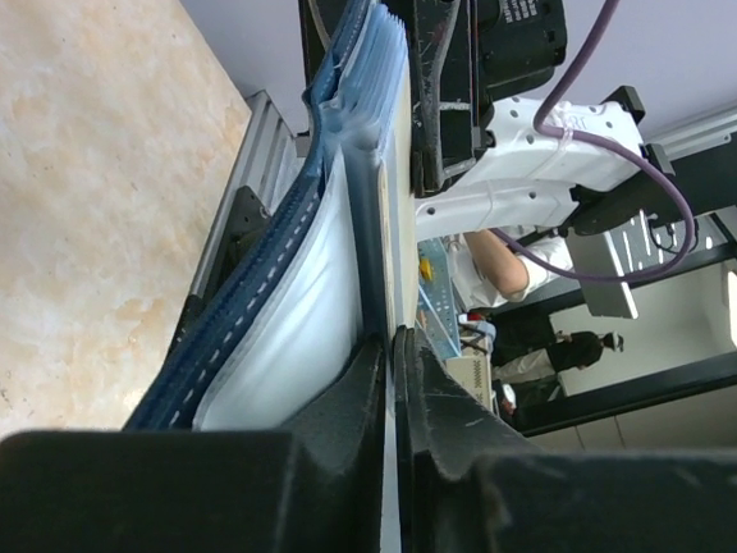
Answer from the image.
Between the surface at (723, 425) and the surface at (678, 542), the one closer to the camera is the surface at (678, 542).
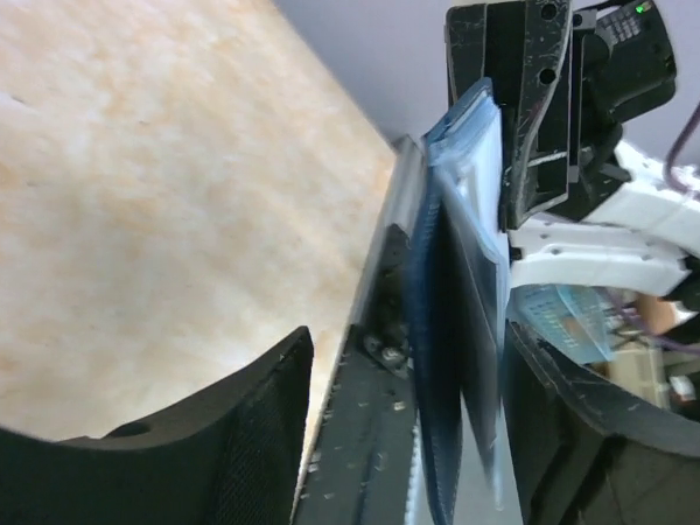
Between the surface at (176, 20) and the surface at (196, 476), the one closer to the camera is the surface at (196, 476).
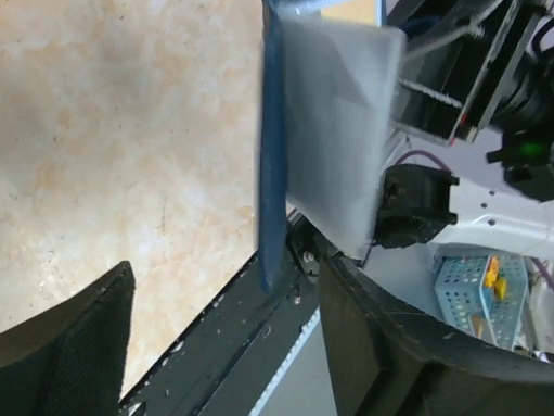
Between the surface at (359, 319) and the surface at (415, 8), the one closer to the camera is the surface at (359, 319).
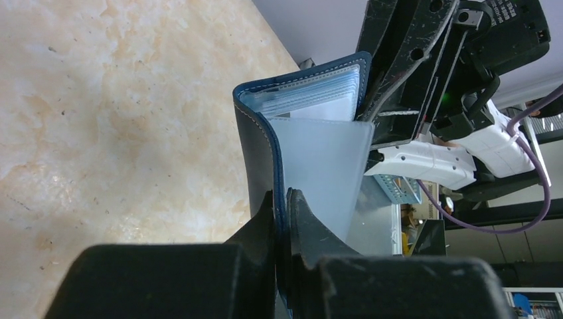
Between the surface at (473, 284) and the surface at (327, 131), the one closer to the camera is the surface at (473, 284).
